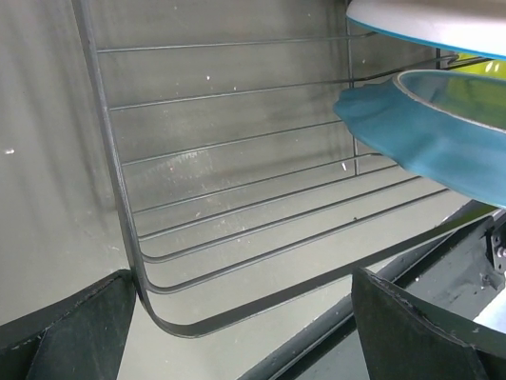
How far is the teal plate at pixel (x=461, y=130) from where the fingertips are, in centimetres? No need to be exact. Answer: 14
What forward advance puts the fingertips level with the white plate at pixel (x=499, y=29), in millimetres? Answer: 95
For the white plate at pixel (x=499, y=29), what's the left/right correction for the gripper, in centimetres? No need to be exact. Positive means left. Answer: -12
